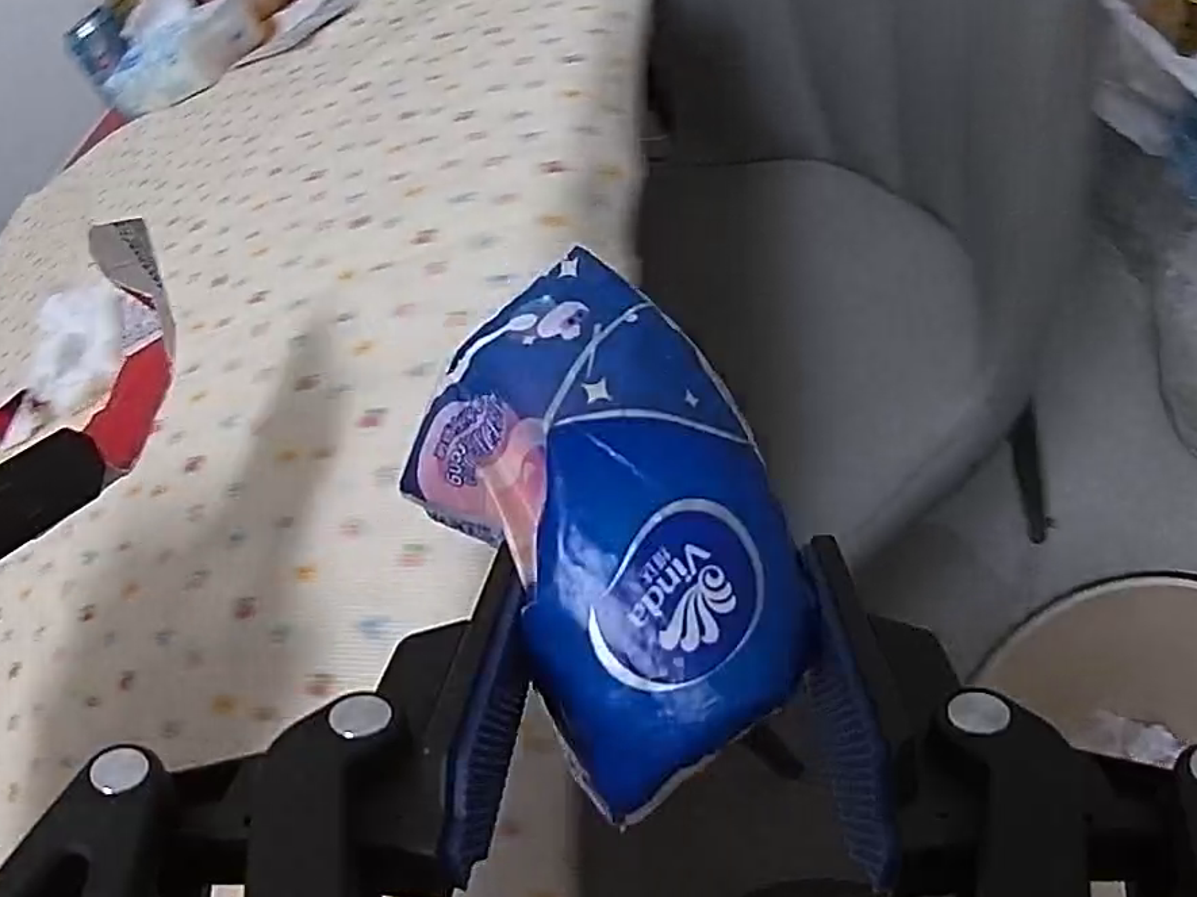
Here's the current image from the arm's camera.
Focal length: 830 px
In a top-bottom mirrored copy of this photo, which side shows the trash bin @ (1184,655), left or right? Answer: right
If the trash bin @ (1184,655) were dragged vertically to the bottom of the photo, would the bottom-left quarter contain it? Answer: no
